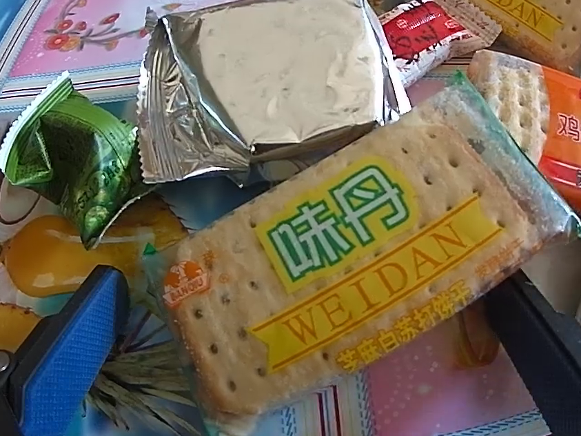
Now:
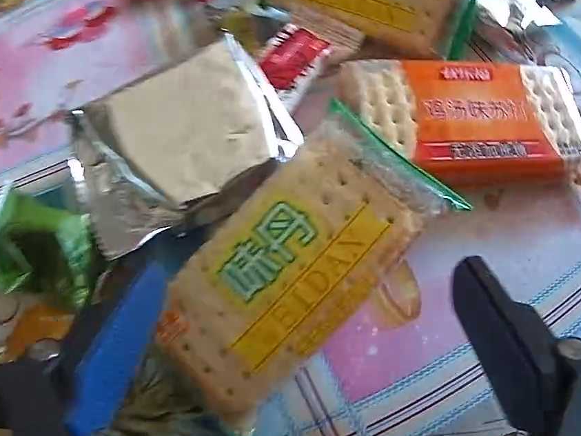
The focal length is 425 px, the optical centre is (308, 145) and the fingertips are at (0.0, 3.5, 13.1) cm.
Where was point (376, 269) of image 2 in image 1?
[470, 282]
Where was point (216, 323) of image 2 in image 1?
[245, 294]
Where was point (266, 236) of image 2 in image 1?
[343, 204]
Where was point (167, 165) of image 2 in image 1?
[247, 99]
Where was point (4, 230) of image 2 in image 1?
[39, 117]
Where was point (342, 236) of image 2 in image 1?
[438, 228]
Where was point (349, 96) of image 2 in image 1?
[477, 83]
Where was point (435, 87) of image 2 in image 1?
[573, 104]
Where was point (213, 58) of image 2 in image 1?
out of view
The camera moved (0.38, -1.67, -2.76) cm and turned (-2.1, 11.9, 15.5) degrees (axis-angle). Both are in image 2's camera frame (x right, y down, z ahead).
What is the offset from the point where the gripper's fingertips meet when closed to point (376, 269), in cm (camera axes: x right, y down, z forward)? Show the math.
In image 1: (470, 282)
Lens distortion: large, but it mostly cancels out here
Corrected for the turn = (470, 282) rotated by (2.1, -11.9, -15.5) degrees = (401, 224)
Shift in y = 224 - 269 = -45 px
Pixels from centre = 224 - 145 = 79 px
Depth = (focal length · move down - pixels from centre · move ahead) / shift = (425 · (-1.67) - 79 · (-2.76)) / (-45) = (-709.75 - (-218.04)) / (-45) = -491.71 / (-45) = 10.9 cm
Right of the camera = (x - centre x) · depth / focal length = (376 - 308) · 10.9 / 425 = 1.7 cm
Down from the camera = (y - centre y) · depth / focal length = (269 - 145) · 10.9 / 425 = 3.2 cm
From the fingertips = (right, down, depth) - fingertips = (1.7, 3.2, 10.9) - (0.0, 3.5, 13.1) = (1.7, -0.3, -2.2) cm
Would the fingertips close on that exact spot? yes
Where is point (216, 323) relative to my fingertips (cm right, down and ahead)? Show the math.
In image 1: (245, 294)
Lens distortion: too large to triangulate
Depth by eye ≈ 11.5 cm
Right of the camera ≈ -2.7 cm
Down from the camera ≈ 5.2 cm
From the fingertips = (right, down, depth) - fingertips = (-2.7, 5.2, 11.5) - (0.0, 3.5, 13.1) = (-2.7, 1.7, -1.6) cm
Would the fingertips close on that exact spot? maybe
